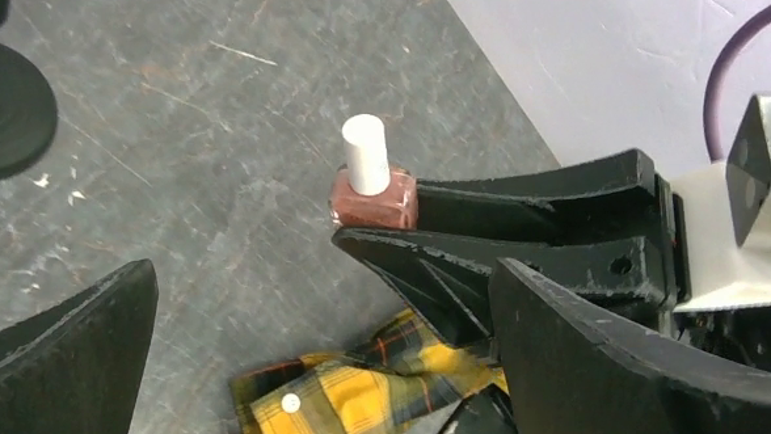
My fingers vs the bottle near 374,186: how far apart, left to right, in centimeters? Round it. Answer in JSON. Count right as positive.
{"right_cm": 2}

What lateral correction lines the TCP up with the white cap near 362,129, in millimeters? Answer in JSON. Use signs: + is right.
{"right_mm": 14}

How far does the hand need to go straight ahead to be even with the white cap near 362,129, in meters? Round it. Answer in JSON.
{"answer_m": 0.07}

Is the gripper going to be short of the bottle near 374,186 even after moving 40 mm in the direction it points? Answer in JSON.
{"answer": true}

